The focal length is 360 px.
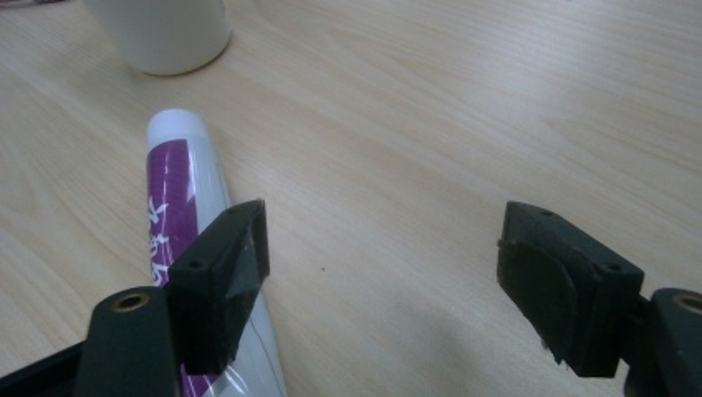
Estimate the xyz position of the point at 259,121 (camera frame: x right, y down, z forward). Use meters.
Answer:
(-0.050, -0.042, 0.198)

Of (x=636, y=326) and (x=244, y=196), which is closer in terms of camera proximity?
(x=636, y=326)

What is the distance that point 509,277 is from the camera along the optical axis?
9.5 centimetres

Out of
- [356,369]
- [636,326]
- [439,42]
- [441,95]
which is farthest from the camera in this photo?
[439,42]

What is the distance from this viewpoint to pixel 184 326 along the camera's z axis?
0.218 ft

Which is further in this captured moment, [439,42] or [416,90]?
[439,42]

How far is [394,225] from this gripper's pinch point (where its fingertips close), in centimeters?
5.0

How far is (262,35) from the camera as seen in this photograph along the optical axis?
241 mm

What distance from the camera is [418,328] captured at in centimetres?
13.6

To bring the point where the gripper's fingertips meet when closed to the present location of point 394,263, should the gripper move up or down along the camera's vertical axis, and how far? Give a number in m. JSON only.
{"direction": "down", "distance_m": 0.021}

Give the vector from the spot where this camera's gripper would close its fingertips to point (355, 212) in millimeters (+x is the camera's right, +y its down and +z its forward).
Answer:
(-7, 0, 52)

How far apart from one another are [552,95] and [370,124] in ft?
0.34

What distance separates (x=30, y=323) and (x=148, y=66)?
14.8cm

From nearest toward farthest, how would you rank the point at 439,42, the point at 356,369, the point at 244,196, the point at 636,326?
the point at 636,326 < the point at 356,369 < the point at 244,196 < the point at 439,42

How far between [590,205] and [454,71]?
104 millimetres

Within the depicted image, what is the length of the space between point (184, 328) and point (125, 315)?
0.035ft

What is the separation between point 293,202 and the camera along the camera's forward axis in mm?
169

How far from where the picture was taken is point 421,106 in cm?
19.8

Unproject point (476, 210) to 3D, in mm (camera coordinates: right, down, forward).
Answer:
(57, 6, 162)

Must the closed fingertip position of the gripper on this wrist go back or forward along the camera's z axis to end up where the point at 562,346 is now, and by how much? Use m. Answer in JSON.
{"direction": "back", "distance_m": 0.038}

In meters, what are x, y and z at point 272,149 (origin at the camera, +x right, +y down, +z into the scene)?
(-0.041, -0.025, 0.187)

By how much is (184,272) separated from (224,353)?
0.02 m

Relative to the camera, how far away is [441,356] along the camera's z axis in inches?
5.14

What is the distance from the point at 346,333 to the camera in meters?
0.14

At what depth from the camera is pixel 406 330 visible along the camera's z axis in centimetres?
13.6

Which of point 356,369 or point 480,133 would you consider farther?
point 480,133

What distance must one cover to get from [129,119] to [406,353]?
0.633 ft
